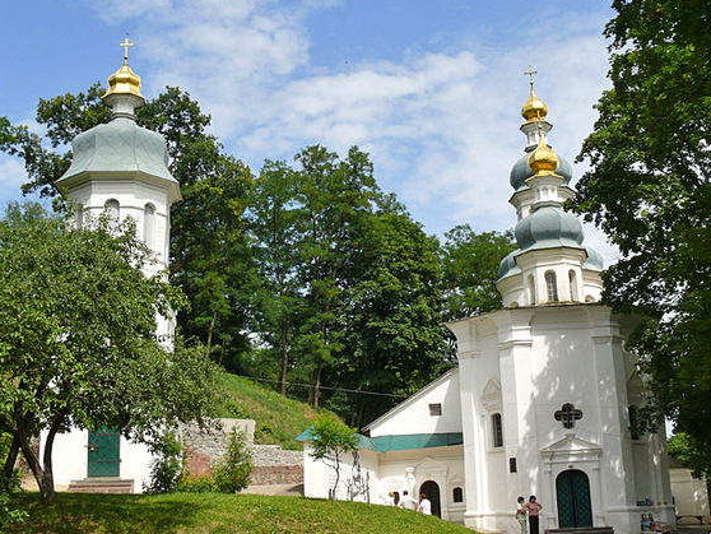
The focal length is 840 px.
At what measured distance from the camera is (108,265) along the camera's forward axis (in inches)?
604

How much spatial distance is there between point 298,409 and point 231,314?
23.0 feet

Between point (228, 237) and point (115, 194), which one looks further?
point (228, 237)

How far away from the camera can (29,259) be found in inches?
565

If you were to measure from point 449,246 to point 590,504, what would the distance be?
25.5m

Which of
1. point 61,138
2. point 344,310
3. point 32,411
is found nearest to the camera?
point 32,411

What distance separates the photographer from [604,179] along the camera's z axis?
2299cm

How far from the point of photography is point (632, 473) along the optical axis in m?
27.1

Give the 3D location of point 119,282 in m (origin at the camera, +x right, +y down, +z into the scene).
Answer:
(-4.24, 0.27, 15.03)

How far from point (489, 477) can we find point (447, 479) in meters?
3.90

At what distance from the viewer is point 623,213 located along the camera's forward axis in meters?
22.4

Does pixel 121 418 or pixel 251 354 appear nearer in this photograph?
pixel 121 418

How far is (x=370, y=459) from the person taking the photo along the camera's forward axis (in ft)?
107

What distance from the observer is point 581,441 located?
2709 centimetres

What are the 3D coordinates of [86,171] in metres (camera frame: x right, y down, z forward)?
(-8.74, -3.10, 27.13)

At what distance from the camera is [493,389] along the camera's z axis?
29.2 m

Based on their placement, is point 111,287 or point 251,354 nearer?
point 111,287

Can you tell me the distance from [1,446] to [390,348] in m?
26.6

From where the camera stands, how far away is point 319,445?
22.9 m

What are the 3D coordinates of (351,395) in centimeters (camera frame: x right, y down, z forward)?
(-24, 680, 4445)

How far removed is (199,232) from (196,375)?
23.0 m

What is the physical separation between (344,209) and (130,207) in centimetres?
1843

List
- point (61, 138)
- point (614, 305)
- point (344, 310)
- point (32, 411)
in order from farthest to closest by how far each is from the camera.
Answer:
point (344, 310)
point (61, 138)
point (614, 305)
point (32, 411)
